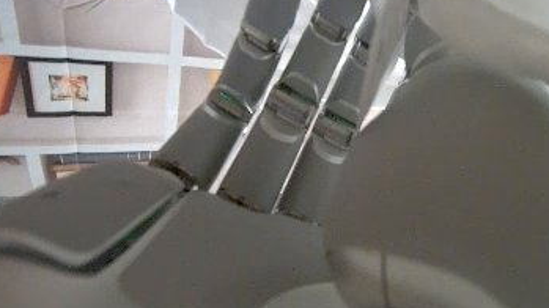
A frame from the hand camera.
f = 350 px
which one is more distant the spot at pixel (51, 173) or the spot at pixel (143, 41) the spot at pixel (51, 173)
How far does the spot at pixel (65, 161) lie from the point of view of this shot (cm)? 66.0 cm
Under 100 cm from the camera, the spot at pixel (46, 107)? yes
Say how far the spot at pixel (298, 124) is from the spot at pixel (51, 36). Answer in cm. 54.0 cm
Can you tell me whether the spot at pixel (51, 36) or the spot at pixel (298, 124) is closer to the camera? the spot at pixel (298, 124)
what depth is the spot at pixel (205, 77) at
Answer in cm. 61.4 cm
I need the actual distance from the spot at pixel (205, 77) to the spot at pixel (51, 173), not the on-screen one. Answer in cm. 29.9 cm
